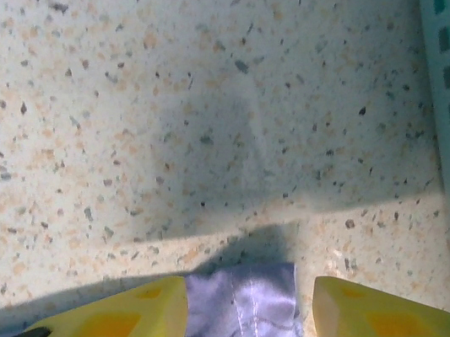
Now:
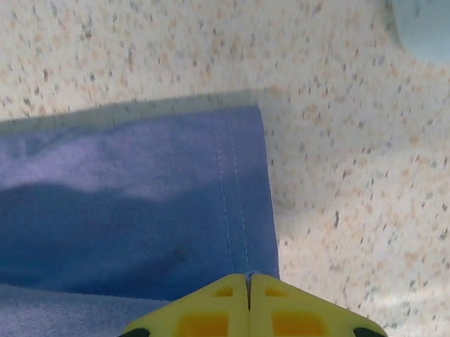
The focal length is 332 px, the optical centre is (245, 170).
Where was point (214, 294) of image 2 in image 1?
on the gripper
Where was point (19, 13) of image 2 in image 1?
out of view
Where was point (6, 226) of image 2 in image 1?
out of view
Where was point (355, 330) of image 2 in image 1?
on the gripper
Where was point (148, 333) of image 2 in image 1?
on the gripper
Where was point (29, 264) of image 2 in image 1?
out of view
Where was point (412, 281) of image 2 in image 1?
out of view
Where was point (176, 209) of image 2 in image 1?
out of view
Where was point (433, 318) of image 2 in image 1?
out of view
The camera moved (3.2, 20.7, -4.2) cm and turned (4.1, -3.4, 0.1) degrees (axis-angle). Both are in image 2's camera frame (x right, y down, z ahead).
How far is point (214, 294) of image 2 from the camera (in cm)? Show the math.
In image 1: it moves with the camera, so can't triangulate
Depth by eye: about 7.9 cm
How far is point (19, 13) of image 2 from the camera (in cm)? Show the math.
In image 1: out of view, so can't triangulate
Depth by eye: about 15.3 cm
